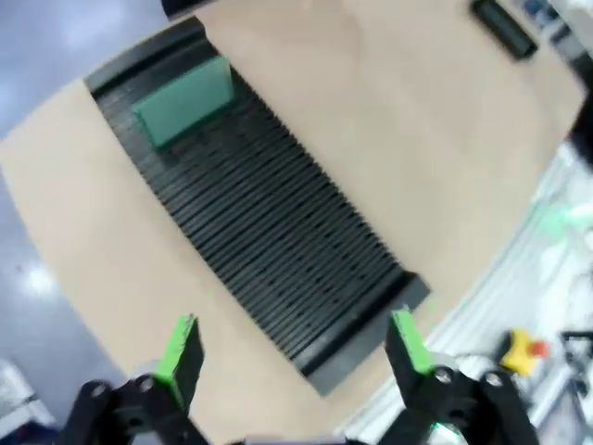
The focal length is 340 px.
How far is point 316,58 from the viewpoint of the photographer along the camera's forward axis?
46.7cm

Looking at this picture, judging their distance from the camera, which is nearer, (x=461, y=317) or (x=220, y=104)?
(x=220, y=104)

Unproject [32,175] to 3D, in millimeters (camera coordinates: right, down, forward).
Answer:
(-352, -69, 348)

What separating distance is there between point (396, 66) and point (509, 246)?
18.34 inches

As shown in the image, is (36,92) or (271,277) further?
(36,92)

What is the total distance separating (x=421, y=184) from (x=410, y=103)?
0.137m

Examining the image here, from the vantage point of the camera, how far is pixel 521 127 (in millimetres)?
538

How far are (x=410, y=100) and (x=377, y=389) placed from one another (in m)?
0.426

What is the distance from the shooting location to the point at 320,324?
0.362m

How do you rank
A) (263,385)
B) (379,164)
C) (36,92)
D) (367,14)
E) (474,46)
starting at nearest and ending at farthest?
1. (263,385)
2. (379,164)
3. (367,14)
4. (474,46)
5. (36,92)

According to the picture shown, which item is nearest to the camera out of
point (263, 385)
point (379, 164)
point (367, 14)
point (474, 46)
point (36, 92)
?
point (263, 385)

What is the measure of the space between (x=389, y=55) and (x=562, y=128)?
470 millimetres

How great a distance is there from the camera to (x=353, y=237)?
1.287 feet

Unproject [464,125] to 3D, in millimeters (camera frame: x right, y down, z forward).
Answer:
(284, -172, 501)

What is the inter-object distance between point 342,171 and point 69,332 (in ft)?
3.943

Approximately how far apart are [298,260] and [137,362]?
222 mm

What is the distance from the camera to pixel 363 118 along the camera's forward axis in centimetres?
45.9

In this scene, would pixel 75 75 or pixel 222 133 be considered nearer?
pixel 222 133

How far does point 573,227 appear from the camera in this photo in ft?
2.235

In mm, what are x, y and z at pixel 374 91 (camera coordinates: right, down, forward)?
(120, -208, 475)

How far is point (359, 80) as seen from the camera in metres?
0.474

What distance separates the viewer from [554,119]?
57.6cm

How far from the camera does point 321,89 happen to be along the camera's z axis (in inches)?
17.96
